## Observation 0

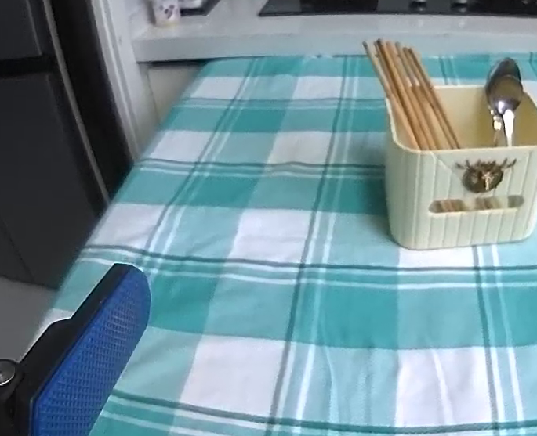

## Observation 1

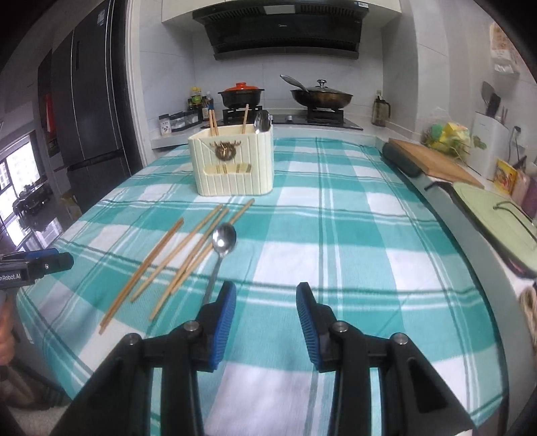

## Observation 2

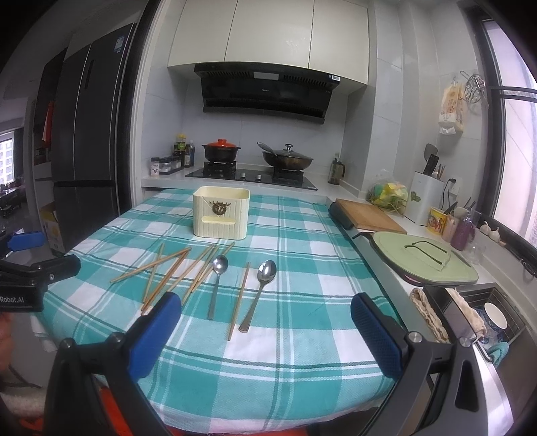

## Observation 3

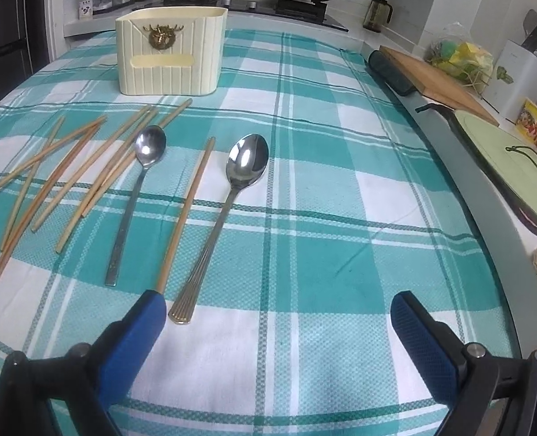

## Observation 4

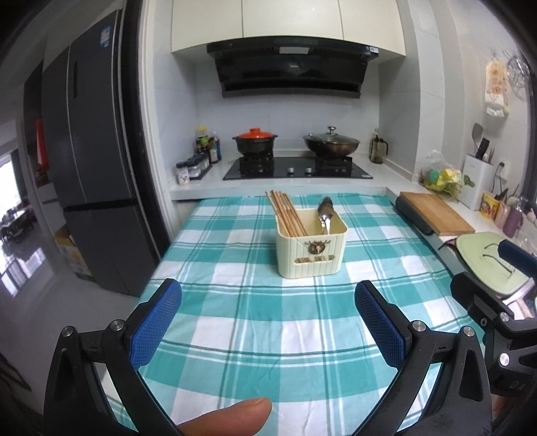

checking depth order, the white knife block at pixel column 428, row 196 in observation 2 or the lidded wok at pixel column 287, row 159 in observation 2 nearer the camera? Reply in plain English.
The white knife block, I think.

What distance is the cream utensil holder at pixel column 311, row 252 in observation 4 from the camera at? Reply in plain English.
Around 18 inches.

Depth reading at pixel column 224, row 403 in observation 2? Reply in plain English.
Pixel column 224, row 403 in observation 2 sits about 7 inches away.

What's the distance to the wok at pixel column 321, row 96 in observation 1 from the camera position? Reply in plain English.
It's about 30 inches away.

